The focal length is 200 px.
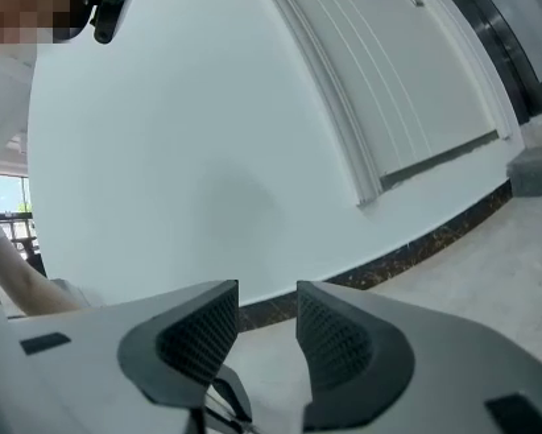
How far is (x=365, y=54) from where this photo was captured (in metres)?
0.601

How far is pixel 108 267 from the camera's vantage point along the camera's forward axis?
2.107ft

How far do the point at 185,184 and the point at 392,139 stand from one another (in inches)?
30.12

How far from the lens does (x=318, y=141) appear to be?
609 millimetres

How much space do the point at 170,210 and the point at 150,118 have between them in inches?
13.39

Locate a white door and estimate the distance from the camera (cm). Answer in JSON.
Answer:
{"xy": [377, 62], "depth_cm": 60.6}

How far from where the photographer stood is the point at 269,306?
2.136 ft

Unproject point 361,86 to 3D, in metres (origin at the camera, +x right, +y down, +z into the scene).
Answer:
(0.357, -0.488, 0.618)

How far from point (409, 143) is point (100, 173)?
119.3 centimetres

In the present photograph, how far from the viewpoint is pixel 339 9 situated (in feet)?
1.870

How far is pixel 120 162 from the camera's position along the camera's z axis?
0.601 m

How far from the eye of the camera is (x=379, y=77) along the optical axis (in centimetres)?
61.4

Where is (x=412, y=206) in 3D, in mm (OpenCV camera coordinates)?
(516, -20, 646)

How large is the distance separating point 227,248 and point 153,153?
409 mm

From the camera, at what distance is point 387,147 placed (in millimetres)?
646
